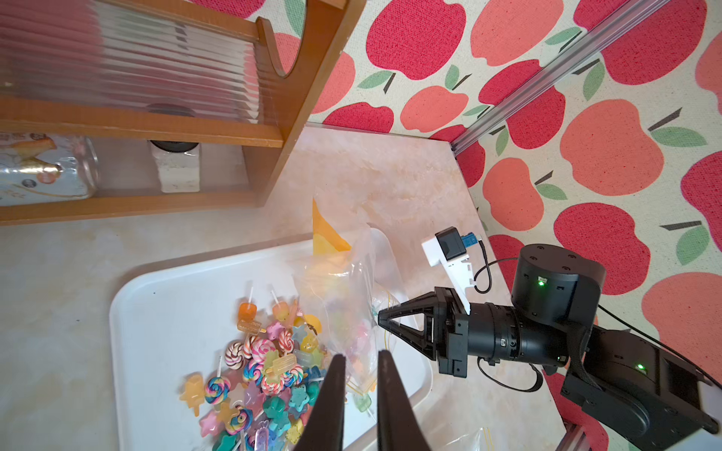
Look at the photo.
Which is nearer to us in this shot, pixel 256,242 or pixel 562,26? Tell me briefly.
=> Pixel 256,242 is nearer.
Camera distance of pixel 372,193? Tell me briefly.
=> About 19.9 in from the camera.
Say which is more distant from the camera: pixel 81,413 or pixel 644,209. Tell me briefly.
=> Pixel 644,209 is deeper.
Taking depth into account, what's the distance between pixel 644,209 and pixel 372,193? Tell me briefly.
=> Somewhere around 20.6 in.
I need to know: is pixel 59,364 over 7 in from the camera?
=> Yep.
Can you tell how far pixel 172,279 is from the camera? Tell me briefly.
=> I'd say 11.5 in.
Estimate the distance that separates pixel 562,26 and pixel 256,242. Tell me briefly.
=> I get 26.4 in.
